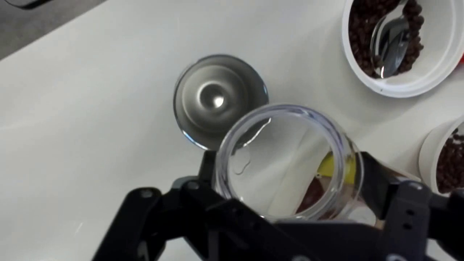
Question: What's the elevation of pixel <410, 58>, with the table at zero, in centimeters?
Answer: Its height is 1.7 cm.

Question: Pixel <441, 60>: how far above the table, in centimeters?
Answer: Its height is 3.9 cm.

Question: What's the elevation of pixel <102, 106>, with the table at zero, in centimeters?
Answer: It's 0.0 cm up.

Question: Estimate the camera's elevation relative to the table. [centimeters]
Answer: The camera is at 32.6 cm.

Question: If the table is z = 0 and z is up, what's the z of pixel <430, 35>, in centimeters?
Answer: It's 2.0 cm up.

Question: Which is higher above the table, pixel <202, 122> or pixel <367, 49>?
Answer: It's pixel <202, 122>.

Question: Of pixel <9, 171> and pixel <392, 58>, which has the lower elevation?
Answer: Pixel <9, 171> is lower.

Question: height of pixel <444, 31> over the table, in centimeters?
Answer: Its height is 3.4 cm.

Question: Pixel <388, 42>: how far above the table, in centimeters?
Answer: Its height is 2.5 cm.

